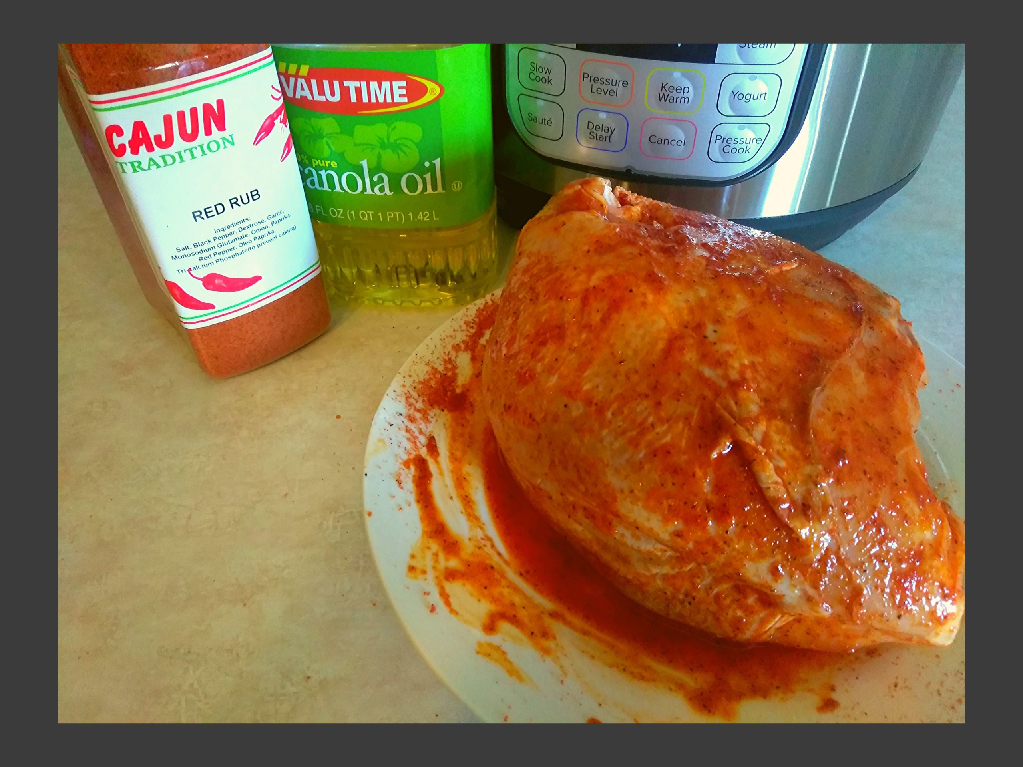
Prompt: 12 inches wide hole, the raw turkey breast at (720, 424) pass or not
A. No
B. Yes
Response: B. Yes

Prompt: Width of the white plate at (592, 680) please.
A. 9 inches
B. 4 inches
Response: A. 9 inches

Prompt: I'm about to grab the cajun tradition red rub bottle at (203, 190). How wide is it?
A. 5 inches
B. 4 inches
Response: B. 4 inches

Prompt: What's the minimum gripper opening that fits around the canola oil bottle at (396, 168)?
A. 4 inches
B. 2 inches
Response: A. 4 inches

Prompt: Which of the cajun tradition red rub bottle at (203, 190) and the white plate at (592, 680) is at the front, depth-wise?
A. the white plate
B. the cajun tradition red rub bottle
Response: A. the white plate

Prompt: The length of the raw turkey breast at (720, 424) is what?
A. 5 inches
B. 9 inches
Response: B. 9 inches

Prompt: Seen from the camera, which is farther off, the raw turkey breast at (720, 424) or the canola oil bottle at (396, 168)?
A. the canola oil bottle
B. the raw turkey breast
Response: A. the canola oil bottle

